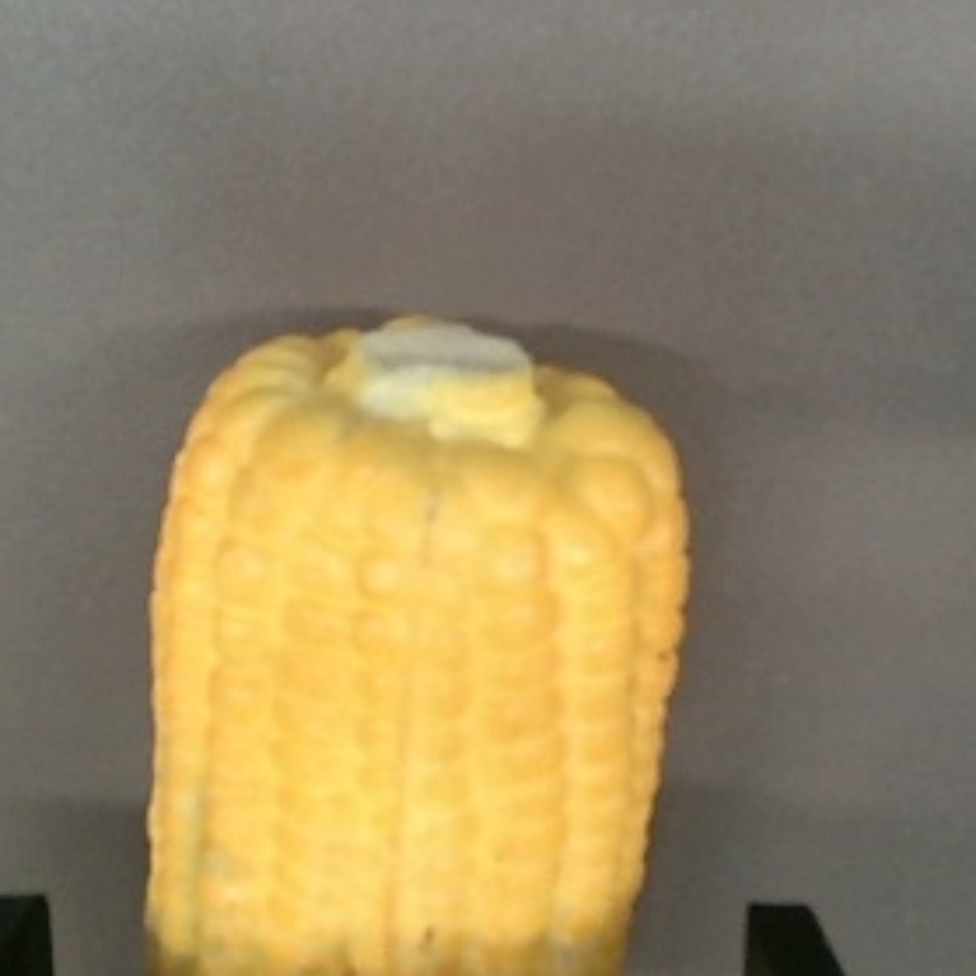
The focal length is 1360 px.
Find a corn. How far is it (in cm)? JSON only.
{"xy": [425, 522], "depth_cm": 11.3}
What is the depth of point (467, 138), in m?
0.142
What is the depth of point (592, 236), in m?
0.144
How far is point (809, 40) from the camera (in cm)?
13.7
